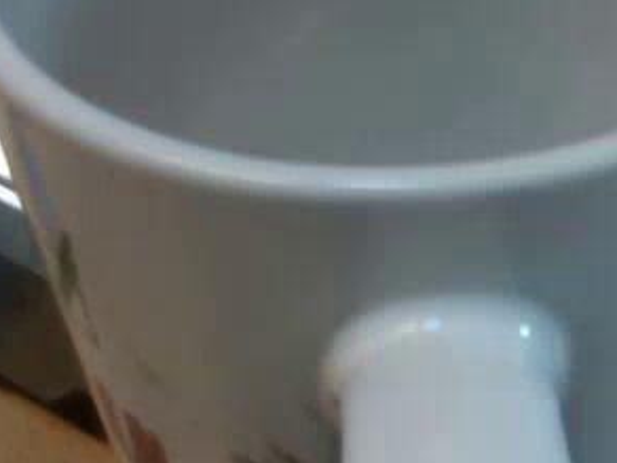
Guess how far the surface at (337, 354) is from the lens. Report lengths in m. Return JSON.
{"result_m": 0.098}

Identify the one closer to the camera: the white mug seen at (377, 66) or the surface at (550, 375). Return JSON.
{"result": "surface at (550, 375)"}

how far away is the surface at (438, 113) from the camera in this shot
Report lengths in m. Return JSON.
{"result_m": 0.172}

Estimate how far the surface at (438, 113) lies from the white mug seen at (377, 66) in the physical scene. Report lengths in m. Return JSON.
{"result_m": 0.010}

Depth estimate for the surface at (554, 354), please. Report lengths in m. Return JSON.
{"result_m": 0.096}

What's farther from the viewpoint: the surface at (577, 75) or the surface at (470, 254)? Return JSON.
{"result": "surface at (577, 75)"}

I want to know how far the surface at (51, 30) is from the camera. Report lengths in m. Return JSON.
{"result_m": 0.136}

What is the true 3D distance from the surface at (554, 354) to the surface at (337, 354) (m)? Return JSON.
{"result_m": 0.017}

